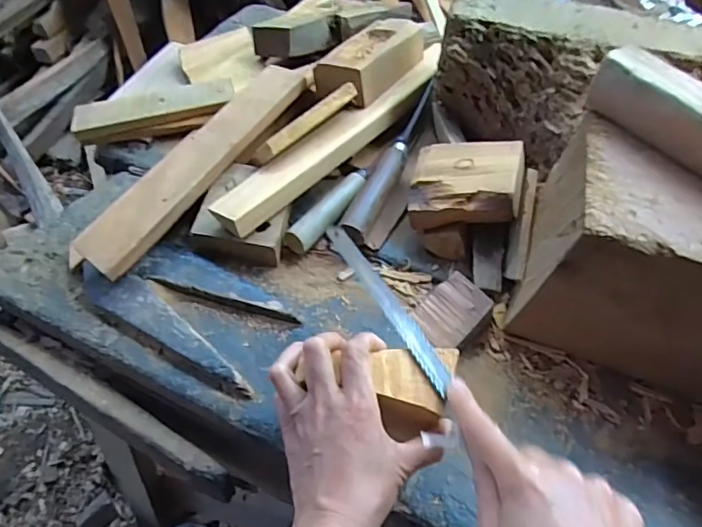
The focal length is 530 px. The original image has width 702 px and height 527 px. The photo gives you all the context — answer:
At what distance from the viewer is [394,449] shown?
35.9cm

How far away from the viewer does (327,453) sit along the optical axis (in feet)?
1.13

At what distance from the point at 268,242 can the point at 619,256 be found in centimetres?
31.0

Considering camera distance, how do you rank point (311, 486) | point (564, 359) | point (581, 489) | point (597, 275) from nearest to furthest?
point (581, 489)
point (311, 486)
point (597, 275)
point (564, 359)

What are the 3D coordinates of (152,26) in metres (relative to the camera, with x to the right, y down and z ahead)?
(-0.568, -0.676, 1.493)

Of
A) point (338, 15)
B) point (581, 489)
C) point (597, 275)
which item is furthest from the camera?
point (338, 15)

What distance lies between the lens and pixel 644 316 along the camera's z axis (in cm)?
41.3

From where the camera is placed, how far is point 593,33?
519 millimetres

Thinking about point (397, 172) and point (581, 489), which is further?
point (397, 172)

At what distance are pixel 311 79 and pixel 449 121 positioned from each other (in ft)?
0.57

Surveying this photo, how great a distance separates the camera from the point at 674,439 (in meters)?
0.44

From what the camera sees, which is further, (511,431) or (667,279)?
(511,431)

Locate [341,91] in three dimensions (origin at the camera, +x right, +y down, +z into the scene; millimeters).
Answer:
(-10, -188, 577)

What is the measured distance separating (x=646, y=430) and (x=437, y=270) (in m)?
0.23

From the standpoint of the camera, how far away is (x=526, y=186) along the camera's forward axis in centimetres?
53.7

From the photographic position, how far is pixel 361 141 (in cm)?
59.4

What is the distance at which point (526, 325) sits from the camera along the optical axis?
18.95 inches

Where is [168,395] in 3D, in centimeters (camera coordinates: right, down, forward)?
(-16.5, 11.9, 47.4)

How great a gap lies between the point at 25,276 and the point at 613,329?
22.20 inches

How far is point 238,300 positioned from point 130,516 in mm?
732

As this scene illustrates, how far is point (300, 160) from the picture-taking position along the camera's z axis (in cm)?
55.9

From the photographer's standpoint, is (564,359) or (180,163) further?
(180,163)

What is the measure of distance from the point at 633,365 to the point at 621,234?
0.518ft
